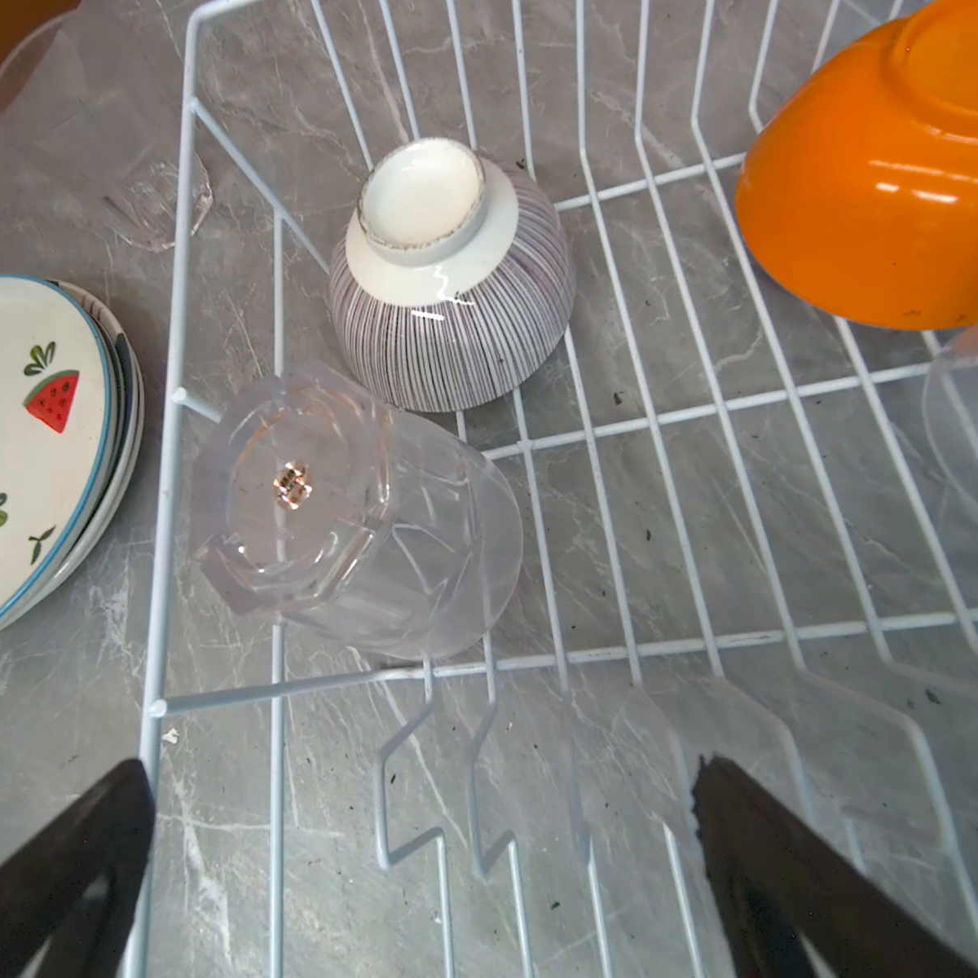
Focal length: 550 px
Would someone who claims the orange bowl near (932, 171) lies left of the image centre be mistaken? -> yes
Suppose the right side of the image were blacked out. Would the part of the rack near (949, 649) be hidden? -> yes
